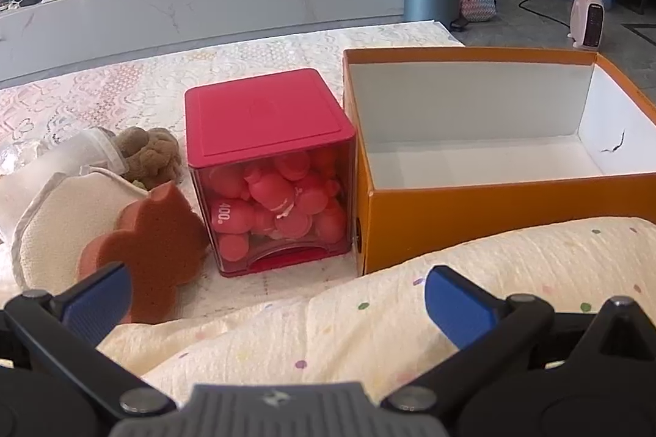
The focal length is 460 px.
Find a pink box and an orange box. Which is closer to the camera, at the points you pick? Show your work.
Pink box: pixel (272, 143), depth ≈ 31.2 cm
Orange box: pixel (475, 143), depth ≈ 47.4 cm
Compare the depths: 31.2 < 47.4
Answer: pink box
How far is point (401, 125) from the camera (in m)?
0.470
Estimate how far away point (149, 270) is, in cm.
31.6
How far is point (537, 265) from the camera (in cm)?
17.6
